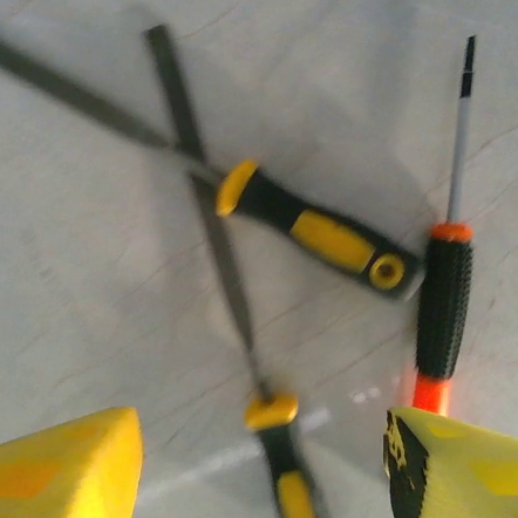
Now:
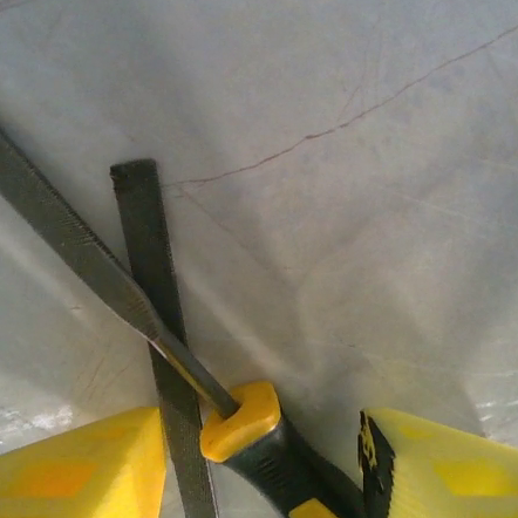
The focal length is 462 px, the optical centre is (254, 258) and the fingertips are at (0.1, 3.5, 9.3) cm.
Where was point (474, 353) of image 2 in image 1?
[394, 127]
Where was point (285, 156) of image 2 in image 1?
[232, 12]
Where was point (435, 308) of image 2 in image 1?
[354, 96]
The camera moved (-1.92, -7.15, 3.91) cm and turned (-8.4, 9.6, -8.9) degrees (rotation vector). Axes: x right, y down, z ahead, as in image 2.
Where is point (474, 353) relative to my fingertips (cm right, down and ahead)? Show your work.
In image 1: (394, 127)
Lens distortion: small
Corrected for the turn = (394, 127) rotated by (8.4, -9.6, 8.9) degrees = (342, 75)
Parallax in y = 75 - 353 = -278 px
Pixels from centre = 75 - 258 = -183 px
Depth = (focal length * move down - pixels from centre * move ahead) / parallax = (462 * (-7.15) - (-183) * 3.91) / (-278) = (-3303.3 - (-715.53)) / (-278) = -2587.77 / (-278) = 9.3 cm
Right of the camera = (x - centre x) * depth / focal length = (474 - 254) * 9.3 / 462 = 4.4 cm
Down from the camera = (y - centre y) * depth / focal length = (353 - 258) * 9.3 / 462 = 1.9 cm
Offset = (right, down, depth) - fingertips = (4.4, 1.9, 9.3) - (0.1, 3.5, 9.3) = (4.3, -1.6, 0.0) cm
If I closed now, would that point be between the fingertips? maybe
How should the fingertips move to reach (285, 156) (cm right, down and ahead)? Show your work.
In image 1: (232, 12)
Lens distortion: small
Corrected for the turn = (232, 12) rotated by (8.4, -9.6, 8.9) degrees = (196, -95)
Parallax in y = -95 - 156 = -251 px
Pixels from centre = -95 - 258 = -353 px
Depth = (focal length * move down - pixels from centre * move ahead) / parallax = (462 * (-7.15) - (-353) * 3.91) / (-251) = (-3303.3 - (-1380.23)) / (-251) = -1923.07 / (-251) = 7.7 cm
Right of the camera = (x - centre x) * depth / focal length = (285 - 254) * 7.7 / 462 = 0.5 cm
Down from the camera = (y - centre y) * depth / focal length = (156 - 258) * 7.7 / 462 = -1.7 cm
Offset = (right, down, depth) - fingertips = (0.5, -1.7, 7.7) - (0.1, 3.5, 9.3) = (0.4, -5.2, -1.6) cm
If I closed now, would that point be between the fingertips? no
